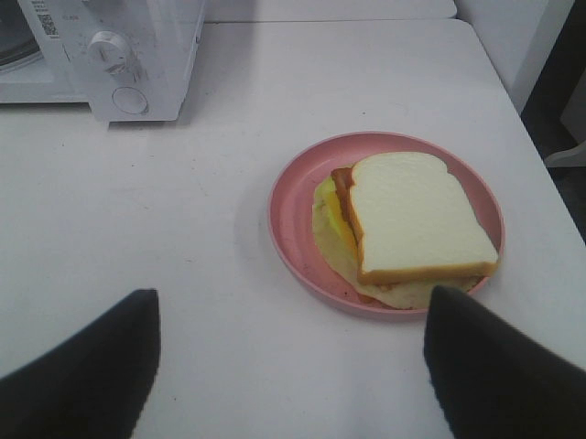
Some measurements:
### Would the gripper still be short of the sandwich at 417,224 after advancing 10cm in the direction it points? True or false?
true

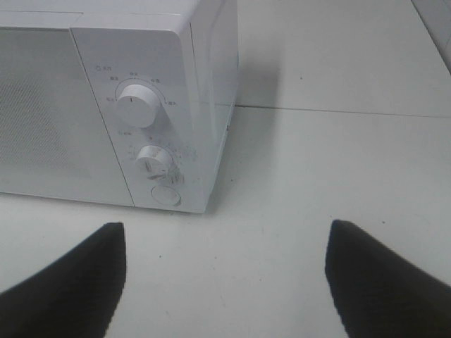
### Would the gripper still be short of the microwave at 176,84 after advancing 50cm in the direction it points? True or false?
false

